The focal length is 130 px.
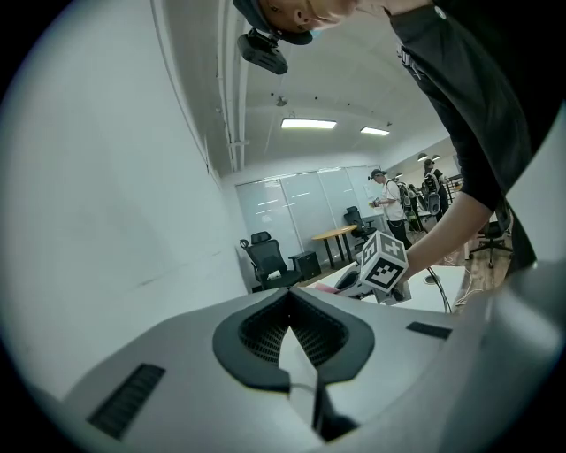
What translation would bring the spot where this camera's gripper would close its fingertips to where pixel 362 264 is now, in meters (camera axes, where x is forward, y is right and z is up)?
(0.121, 0.141, -0.024)

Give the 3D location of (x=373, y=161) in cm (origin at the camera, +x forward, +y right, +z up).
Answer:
(433.2, 344.0, 249.3)

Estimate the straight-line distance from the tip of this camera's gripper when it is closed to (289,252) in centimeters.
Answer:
304.8

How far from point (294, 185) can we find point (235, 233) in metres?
1.85

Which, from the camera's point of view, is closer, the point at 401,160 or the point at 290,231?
the point at 290,231

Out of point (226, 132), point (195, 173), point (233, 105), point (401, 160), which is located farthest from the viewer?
point (401, 160)

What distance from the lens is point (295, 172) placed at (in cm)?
337.4

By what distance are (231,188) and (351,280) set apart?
10.205 ft

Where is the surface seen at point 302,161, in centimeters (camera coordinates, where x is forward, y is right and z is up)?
(345.9, 46.4, 177.3)

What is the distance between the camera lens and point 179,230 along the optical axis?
515 millimetres

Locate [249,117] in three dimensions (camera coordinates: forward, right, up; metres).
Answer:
(2.269, -0.736, 2.252)

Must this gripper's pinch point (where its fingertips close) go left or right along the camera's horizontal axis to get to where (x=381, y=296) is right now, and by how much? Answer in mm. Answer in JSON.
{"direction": "right", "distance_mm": 192}

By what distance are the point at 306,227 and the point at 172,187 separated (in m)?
2.98

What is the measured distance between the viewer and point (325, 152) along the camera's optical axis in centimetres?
370.0

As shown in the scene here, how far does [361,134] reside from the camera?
3639 millimetres

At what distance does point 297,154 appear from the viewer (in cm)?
344.1

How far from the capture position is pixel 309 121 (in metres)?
2.11

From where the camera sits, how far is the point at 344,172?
3.84 meters

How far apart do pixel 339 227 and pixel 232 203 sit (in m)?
2.83

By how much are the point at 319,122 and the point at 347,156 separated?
7.454ft

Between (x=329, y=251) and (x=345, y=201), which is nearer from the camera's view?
(x=329, y=251)

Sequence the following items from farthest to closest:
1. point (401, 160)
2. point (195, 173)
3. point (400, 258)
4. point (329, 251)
1. point (401, 160)
2. point (329, 251)
3. point (195, 173)
4. point (400, 258)

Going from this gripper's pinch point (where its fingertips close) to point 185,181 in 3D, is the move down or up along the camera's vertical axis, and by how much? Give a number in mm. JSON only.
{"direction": "up", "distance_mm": 331}

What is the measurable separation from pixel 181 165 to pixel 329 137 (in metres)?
4.18

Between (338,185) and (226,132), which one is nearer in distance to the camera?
(226,132)

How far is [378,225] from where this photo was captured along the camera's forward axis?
144.30 inches

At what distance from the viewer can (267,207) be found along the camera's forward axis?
3.09 metres
